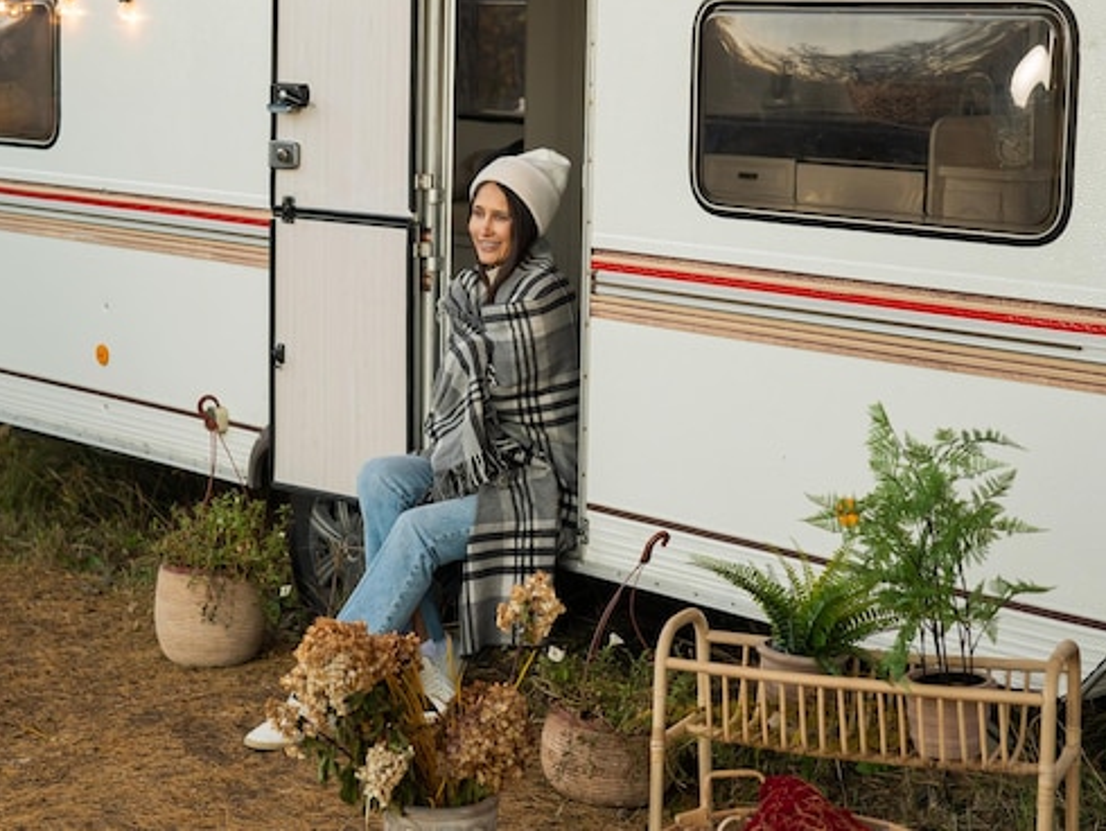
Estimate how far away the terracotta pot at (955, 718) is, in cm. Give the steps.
Edges: (950, 671), (951, 762)
True size: about 18.6 cm
Size in the image = sqrt((951 - 950)^2 + (762 - 671)^2) = 91 px
Focal length: about 2200 px
Depth = focal length * true size / size in the image = 2200 * 18.6 / 91 = 449.7 cm
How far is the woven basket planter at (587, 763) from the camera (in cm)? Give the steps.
Edges: (539, 757), (647, 757)
True size: about 27.8 cm
Size in the image = 647 - 539 = 108 px
Depth = focal length * true size / size in the image = 2200 * 27.8 / 108 = 566.3 cm
